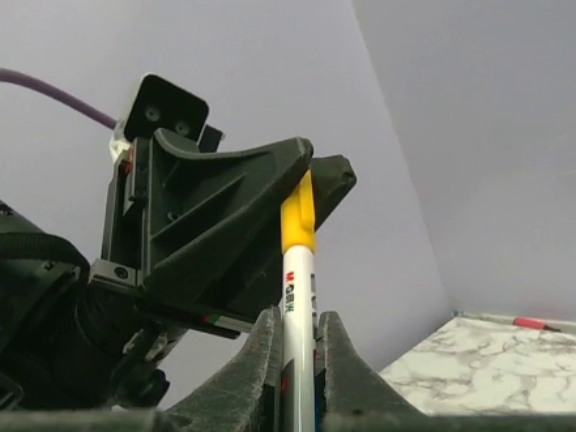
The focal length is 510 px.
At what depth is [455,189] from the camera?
0.87m

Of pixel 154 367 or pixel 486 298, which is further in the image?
pixel 486 298

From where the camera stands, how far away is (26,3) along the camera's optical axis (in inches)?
25.43

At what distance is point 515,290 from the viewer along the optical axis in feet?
2.76

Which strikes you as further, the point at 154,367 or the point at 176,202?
the point at 154,367

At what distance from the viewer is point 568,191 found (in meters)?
0.70

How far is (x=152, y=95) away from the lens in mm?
294

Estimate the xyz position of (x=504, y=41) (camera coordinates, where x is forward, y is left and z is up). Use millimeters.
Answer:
(697, -297, 240)

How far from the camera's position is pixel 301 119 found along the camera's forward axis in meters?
0.83

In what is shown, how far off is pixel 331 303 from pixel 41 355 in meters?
0.60

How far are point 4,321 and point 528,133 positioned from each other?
68.7 centimetres

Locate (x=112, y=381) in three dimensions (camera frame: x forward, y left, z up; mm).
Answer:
(266, 90, -86)

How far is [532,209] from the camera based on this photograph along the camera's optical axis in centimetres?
75.6

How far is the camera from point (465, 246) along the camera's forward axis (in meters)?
0.89

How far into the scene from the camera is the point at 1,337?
265 millimetres

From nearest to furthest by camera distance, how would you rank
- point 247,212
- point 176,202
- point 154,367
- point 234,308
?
point 247,212
point 234,308
point 176,202
point 154,367

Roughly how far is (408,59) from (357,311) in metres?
0.43

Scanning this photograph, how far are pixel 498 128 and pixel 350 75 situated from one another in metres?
0.27

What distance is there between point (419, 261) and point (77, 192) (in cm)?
59.5

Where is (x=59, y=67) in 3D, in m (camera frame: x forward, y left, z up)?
(0.659, 0.277, 0.180)

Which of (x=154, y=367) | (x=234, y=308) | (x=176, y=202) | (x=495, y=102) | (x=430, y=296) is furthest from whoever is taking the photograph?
(x=430, y=296)

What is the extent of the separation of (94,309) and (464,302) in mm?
827

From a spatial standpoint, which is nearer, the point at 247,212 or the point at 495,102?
the point at 247,212
